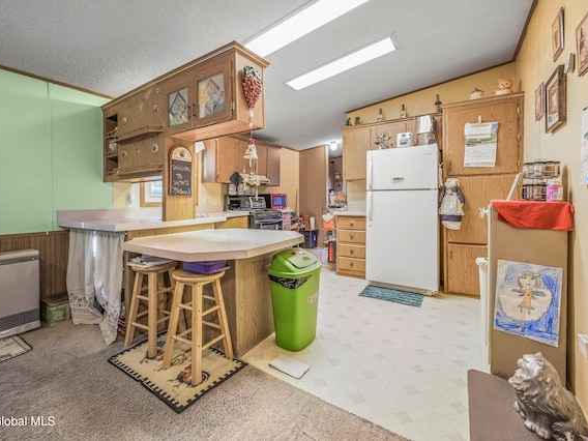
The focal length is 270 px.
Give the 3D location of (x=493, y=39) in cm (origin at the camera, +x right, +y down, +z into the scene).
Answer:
(203, -185, 288)

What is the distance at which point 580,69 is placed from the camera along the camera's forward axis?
1.46m

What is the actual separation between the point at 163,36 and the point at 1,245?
245 cm

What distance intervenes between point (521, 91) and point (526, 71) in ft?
0.72

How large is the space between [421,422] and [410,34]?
310cm

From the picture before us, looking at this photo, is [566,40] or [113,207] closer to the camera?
[566,40]

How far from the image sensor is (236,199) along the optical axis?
4.86 meters

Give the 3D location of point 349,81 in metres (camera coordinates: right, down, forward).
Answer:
(0.69, -1.76, 3.48)

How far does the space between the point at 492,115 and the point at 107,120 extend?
439 centimetres

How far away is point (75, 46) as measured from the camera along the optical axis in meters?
2.21

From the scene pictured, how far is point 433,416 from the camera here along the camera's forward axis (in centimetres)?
146

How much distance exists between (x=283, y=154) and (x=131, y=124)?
386 cm

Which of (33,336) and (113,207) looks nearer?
(33,336)

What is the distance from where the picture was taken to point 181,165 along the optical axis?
262cm

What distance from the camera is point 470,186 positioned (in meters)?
3.20

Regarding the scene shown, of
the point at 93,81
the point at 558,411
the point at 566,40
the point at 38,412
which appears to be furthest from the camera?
the point at 93,81

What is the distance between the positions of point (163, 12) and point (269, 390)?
265cm

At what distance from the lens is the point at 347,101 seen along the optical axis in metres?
4.16

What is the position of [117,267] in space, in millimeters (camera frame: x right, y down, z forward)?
(-1488, 396, 2226)

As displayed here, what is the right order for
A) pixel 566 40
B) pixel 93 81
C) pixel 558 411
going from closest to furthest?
pixel 558 411
pixel 566 40
pixel 93 81

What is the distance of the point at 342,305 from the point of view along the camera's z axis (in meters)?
2.98

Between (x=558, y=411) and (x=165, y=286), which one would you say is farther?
(x=165, y=286)

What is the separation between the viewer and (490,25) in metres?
2.64
